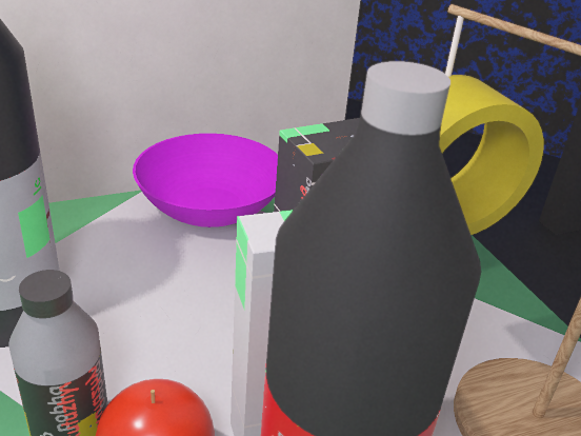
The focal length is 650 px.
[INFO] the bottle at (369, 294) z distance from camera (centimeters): 24.6
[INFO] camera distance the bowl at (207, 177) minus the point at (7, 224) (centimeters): 28.9
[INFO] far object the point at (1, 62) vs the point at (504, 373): point at (504, 373)
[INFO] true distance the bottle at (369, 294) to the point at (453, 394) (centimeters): 31.6
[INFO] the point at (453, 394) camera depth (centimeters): 52.5
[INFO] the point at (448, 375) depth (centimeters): 29.2
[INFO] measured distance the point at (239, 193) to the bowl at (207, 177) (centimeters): 4.6
